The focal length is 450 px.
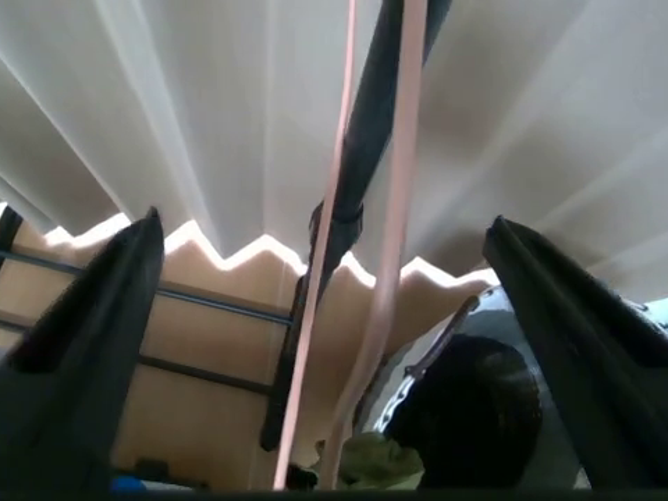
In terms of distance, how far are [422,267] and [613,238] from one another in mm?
384

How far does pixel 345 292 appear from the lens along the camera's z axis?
1.065 metres

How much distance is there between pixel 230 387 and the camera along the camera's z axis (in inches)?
38.32

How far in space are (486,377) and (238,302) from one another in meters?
0.562

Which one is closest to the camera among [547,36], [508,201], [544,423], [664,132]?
[547,36]

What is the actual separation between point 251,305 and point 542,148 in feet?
2.236

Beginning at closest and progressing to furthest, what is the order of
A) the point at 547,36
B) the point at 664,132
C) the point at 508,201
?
the point at 547,36, the point at 664,132, the point at 508,201

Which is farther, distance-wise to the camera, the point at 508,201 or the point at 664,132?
the point at 508,201

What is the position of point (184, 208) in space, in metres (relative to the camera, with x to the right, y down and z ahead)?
(-0.275, -0.078, 0.818)

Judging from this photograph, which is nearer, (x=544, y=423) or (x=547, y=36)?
(x=547, y=36)

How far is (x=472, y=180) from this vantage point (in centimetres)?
65.9

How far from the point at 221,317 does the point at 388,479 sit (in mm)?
593

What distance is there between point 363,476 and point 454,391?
55.5 cm

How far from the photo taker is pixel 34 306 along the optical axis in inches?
38.45

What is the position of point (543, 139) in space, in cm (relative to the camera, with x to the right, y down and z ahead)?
(24.7, -13.1, 55.7)

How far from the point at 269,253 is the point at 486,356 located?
522 millimetres

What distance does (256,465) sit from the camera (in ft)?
3.055

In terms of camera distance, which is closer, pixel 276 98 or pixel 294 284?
pixel 276 98

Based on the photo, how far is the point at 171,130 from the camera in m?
0.569

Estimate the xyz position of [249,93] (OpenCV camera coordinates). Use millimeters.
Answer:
(-93, -173, 497)

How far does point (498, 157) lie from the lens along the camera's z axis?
599mm

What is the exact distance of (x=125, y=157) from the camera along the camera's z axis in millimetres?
649

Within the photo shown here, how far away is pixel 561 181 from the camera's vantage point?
2.123ft
